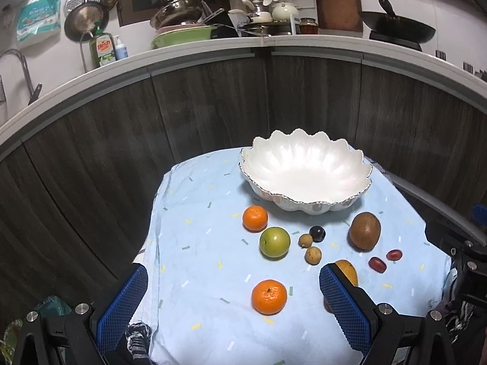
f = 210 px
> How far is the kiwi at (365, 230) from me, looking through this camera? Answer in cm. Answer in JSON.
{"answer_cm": 27.9}
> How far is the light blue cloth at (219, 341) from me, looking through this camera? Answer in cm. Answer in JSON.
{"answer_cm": 22.7}
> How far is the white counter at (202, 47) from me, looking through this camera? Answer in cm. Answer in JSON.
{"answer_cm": 48.0}
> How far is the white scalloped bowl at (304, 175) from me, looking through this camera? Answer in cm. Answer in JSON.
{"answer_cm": 46.5}
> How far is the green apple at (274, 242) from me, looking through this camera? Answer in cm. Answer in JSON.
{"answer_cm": 29.7}
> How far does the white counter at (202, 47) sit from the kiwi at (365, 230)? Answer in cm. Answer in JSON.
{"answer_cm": 61.4}
